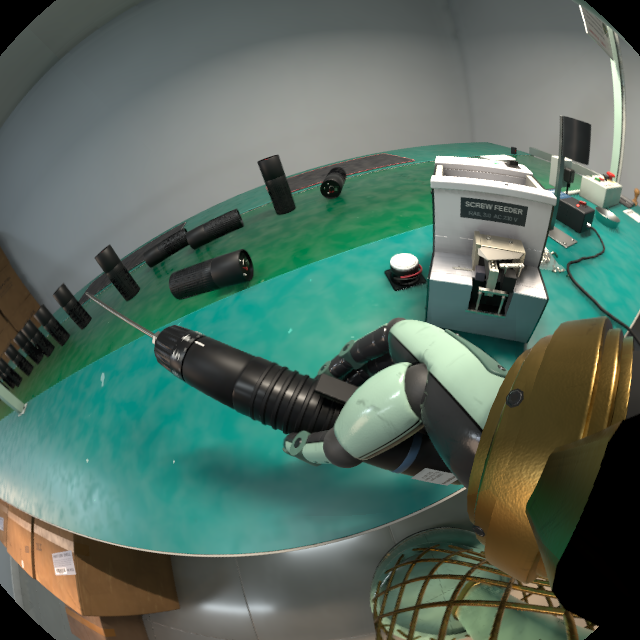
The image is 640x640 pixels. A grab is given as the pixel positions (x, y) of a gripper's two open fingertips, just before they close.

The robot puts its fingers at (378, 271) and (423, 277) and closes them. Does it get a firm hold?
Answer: No

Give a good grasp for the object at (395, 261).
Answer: [[384, 278], [421, 267]]

